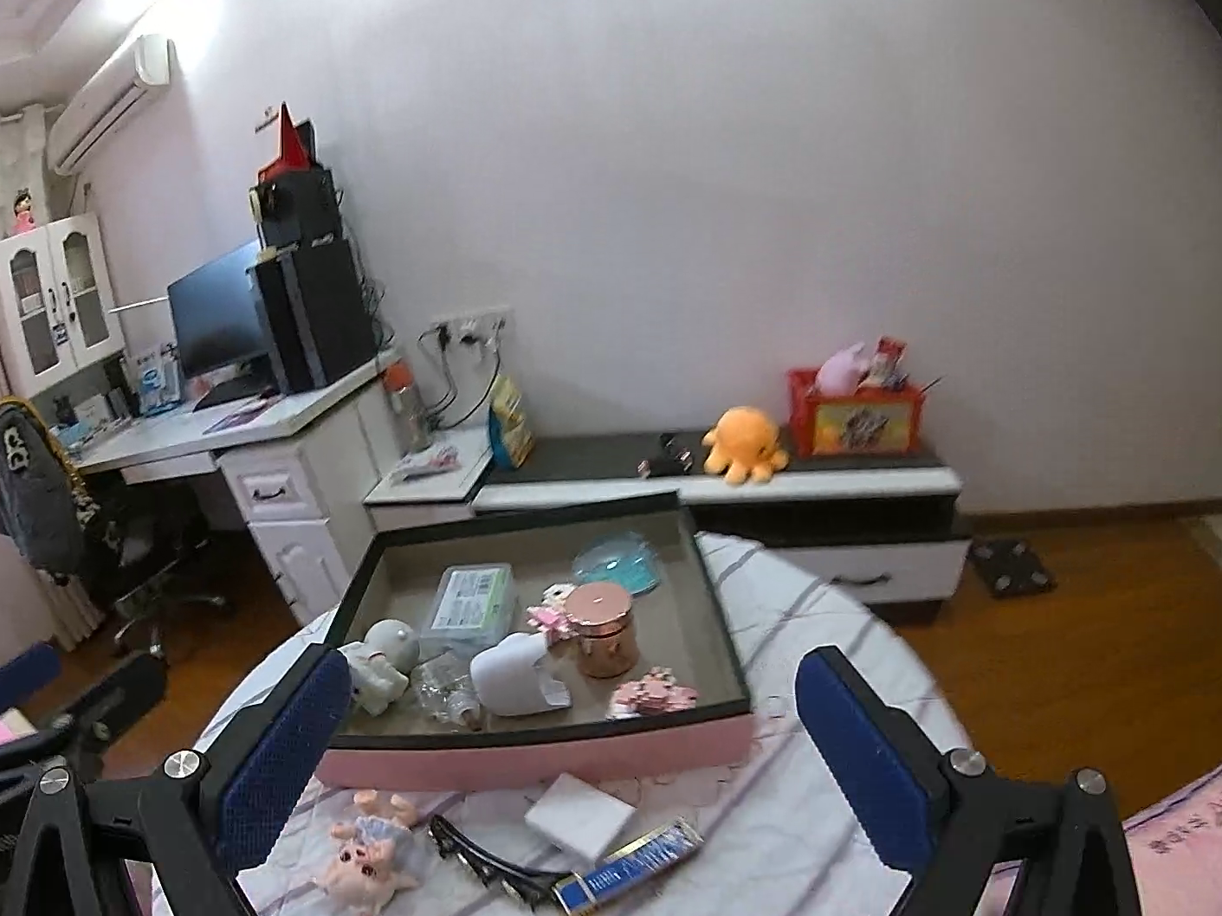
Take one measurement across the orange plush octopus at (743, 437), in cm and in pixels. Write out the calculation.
Actual size ≈ 16.3 cm
Edge pixels: (741, 406), (747, 478)
Size in the image = sqrt((747 - 741)^2 + (478 - 406)^2) = 72 px
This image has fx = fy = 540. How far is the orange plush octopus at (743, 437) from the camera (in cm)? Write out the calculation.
Distance from the camera = focal length * actual size / size in the image = 540 * 16.3 / 72 = 122.2 cm
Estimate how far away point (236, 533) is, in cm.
207.3
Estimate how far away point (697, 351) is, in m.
1.355
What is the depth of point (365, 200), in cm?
128.7
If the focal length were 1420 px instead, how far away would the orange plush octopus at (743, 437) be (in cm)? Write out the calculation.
Distance from the camera = focal length * actual size / size in the image = 1420 * 16.3 / 72 = 321.5 cm
